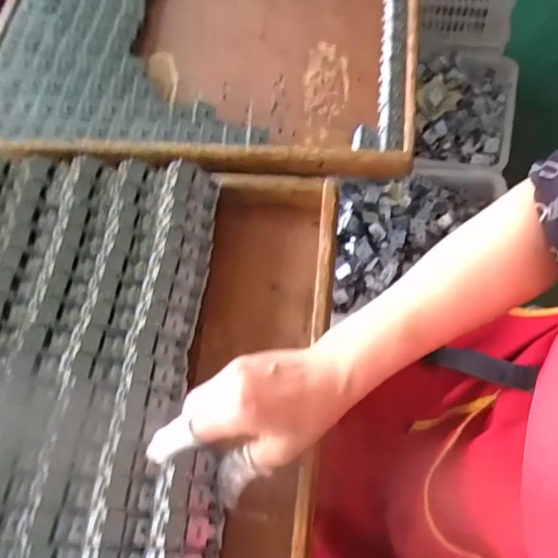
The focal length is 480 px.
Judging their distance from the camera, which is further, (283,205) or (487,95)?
(487,95)

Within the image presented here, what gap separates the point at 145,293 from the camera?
0.439 metres

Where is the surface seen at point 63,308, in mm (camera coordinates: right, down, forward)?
(-181, 29, 454)

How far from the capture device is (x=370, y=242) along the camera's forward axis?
1.020 meters

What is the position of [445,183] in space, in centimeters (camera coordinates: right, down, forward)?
(38.3, -21.4, 108.3)

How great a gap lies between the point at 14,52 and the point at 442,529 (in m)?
0.694

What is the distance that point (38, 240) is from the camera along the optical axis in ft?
1.573

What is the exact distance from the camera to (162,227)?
464mm

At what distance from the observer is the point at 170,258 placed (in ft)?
1.495

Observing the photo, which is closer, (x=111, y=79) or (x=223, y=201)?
(x=223, y=201)

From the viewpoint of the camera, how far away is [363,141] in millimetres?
510

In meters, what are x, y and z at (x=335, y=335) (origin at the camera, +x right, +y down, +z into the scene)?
(0.046, 0.045, 0.374)

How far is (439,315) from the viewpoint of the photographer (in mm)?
362

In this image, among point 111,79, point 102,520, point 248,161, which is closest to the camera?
point 102,520

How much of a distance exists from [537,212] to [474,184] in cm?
80.0

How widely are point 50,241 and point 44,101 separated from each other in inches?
8.95

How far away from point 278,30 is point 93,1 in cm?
24.1

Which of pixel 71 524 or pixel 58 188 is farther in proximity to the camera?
pixel 58 188

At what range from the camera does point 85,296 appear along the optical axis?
45.3cm

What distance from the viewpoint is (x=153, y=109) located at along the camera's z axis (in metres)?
0.581

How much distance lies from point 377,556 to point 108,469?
0.311 meters

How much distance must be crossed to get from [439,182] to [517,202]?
30.43 inches

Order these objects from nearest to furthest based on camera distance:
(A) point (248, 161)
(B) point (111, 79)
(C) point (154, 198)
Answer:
(C) point (154, 198)
(A) point (248, 161)
(B) point (111, 79)
